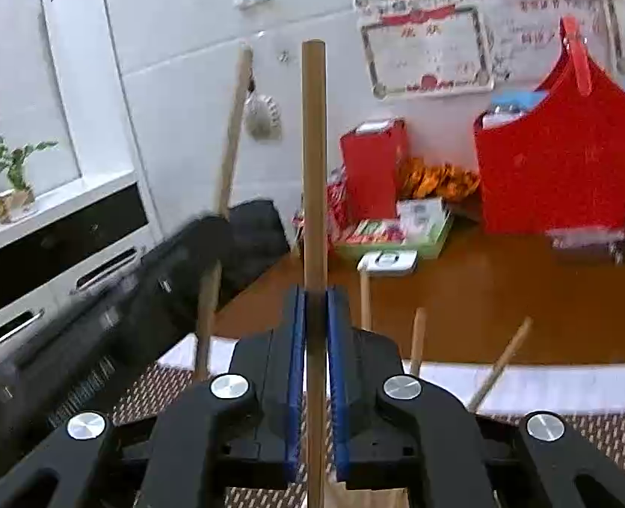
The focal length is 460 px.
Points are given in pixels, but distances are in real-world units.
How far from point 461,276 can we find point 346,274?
20.1cm

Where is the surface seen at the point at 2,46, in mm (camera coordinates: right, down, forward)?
(-1081, -667, 1207)

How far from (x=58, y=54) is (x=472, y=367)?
5.328ft

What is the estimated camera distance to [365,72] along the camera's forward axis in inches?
38.31

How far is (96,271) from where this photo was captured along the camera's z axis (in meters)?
1.306

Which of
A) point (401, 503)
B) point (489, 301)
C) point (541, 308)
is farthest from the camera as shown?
point (489, 301)

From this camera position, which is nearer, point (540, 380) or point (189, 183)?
point (540, 380)

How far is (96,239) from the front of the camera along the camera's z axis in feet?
4.289

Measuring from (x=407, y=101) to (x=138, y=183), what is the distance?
0.923 metres

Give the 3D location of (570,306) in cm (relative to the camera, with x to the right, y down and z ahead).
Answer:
(34.5, 8.2, 55.4)

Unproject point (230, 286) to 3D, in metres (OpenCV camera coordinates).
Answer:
(-0.156, 0.065, 0.875)

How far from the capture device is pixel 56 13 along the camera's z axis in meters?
1.292

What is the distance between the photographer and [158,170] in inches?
55.50

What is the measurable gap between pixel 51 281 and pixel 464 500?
1.344m

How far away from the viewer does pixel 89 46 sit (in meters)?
1.294

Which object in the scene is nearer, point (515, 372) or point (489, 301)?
point (515, 372)

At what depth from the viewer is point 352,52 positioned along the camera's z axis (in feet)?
3.170

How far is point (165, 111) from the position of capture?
50.81 inches

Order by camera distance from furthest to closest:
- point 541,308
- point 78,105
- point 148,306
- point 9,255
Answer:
point 78,105, point 9,255, point 541,308, point 148,306

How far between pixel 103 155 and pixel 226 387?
5.220 ft

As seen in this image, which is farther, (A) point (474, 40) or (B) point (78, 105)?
(B) point (78, 105)

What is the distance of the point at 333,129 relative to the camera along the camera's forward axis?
3.525 ft

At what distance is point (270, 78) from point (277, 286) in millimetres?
561
